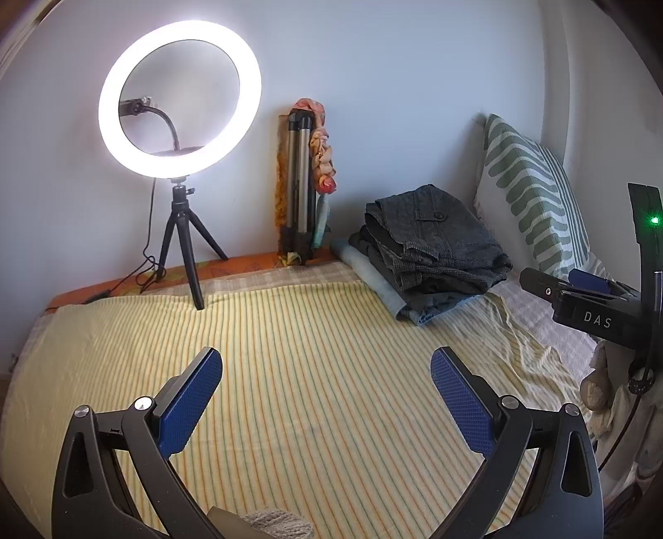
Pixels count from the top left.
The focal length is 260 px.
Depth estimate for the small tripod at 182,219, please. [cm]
about 36.5 centimetres
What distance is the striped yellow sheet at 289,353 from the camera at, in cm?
about 31.7 centimetres
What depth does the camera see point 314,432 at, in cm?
about 22.6 centimetres
